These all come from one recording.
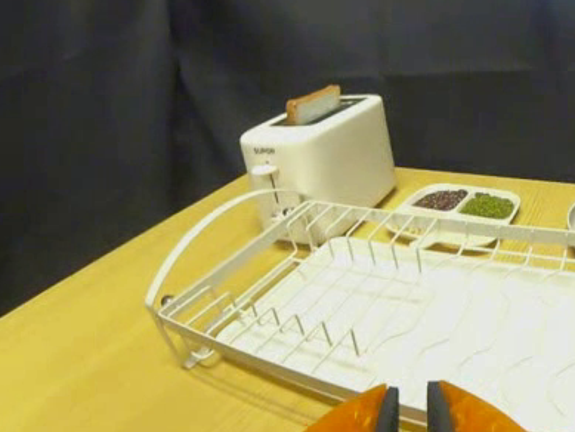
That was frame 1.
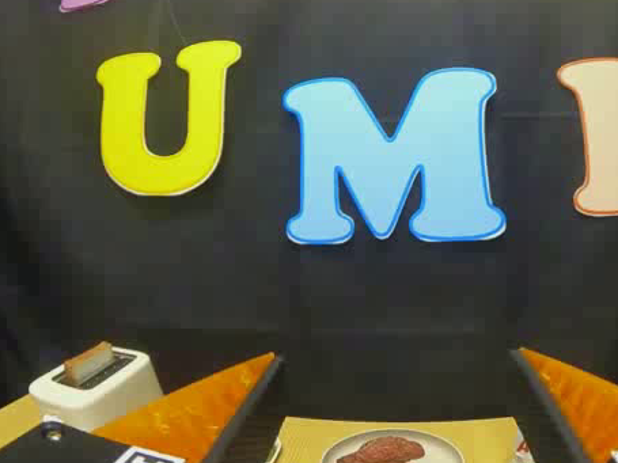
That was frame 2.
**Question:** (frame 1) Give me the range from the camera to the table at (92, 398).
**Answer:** I'd estimate 39.3 cm.

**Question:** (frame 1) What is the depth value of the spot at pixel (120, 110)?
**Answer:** Approximately 93.1 cm.

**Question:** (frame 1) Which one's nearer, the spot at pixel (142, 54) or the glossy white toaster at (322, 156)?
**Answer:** That would be the glossy white toaster at (322, 156).

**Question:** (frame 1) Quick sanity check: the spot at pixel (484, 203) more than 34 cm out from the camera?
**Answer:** Yep.

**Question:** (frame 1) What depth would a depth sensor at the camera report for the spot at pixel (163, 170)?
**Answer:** Roughly 103.5 cm.

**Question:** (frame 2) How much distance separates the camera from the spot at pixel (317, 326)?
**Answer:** The depth is 71.1 cm.

